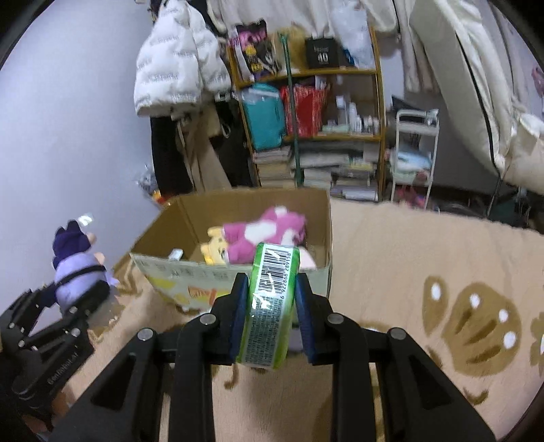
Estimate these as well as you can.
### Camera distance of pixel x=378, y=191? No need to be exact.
100 cm

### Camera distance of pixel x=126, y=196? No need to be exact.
101 cm

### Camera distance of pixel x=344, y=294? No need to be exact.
27 cm

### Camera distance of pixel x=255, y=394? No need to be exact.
18 cm

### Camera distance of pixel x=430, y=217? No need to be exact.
36 cm

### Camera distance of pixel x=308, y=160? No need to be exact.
104 cm

